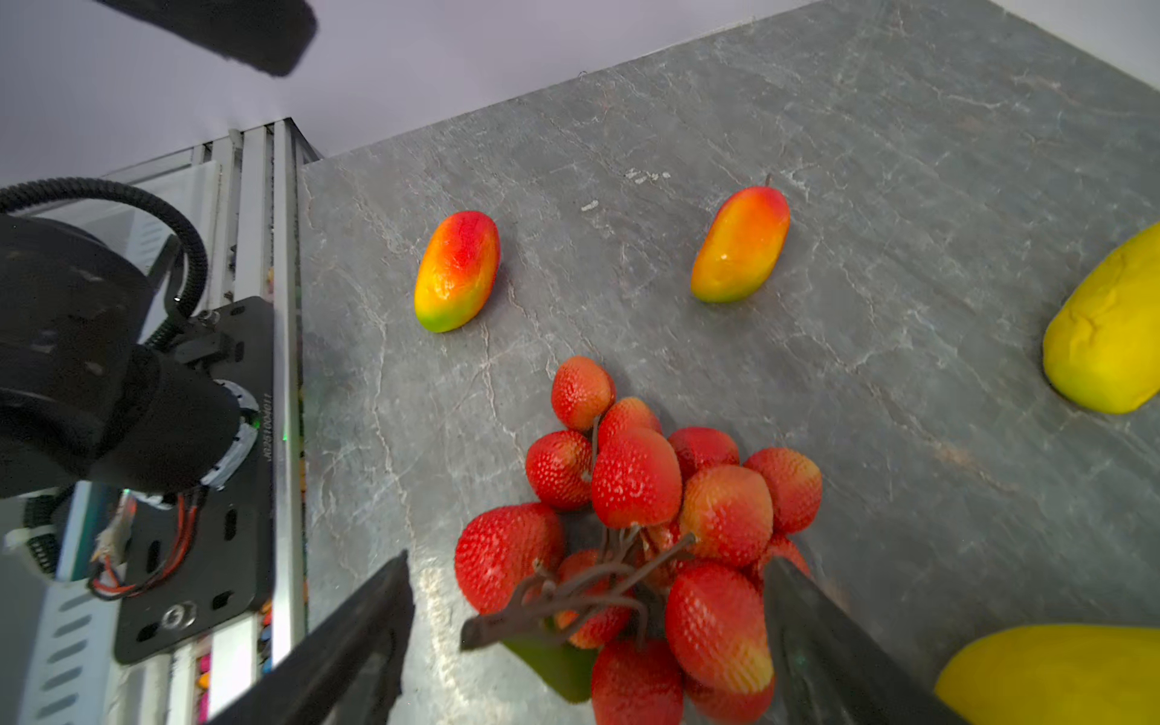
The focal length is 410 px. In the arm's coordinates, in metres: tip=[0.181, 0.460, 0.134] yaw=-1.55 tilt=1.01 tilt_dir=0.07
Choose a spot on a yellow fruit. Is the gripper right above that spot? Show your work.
Yellow fruit: at (1053, 673)
Where the gripper would land: (593, 589)
Error right in the image ≈ 0.161 m
Error up in the image ≈ -0.025 m
Image right, in the arm's axes = (cos(yaw), sin(yaw)) = (cos(-1.55), sin(-1.55)) = (0.021, -1.000)
Image up, in the arm's axes = (-sin(yaw), cos(yaw)) = (1.000, 0.021)
Move = error right · image right + error up · image up = 0.161 · (0.021, -1.000) + (-0.025) · (1.000, 0.021) = (-0.022, -0.162) m
Goal = tip + move = (0.181, 0.460) + (-0.022, -0.162) = (0.159, 0.298) m
Length of the move = √((-0.022)² + (-0.162)²) = 0.163 m
Lined up (within 0.02 m)? 0.163 ≥ 0.02, so no
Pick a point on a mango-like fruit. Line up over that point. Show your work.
Mango-like fruit: at (461, 260)
Where the gripper would land: (593, 589)
Error right in the image ≈ -0.081 m
Error up in the image ≈ 0.172 m
Image right, in the arm's axes = (cos(yaw), sin(yaw)) = (cos(-1.55), sin(-1.55)) = (0.021, -1.000)
Image up, in the arm's axes = (-sin(yaw), cos(yaw)) = (1.000, 0.021)
Move = error right · image right + error up · image up = -0.081 · (0.021, -1.000) + 0.172 · (1.000, 0.021) = (0.170, 0.085) m
Goal = tip + move = (0.181, 0.460) + (0.170, 0.085) = (0.351, 0.545) m
Length of the move = √(0.170² + 0.085²) = 0.190 m
Lined up already (within 0.02 m)? 0.190 ≥ 0.02, so no
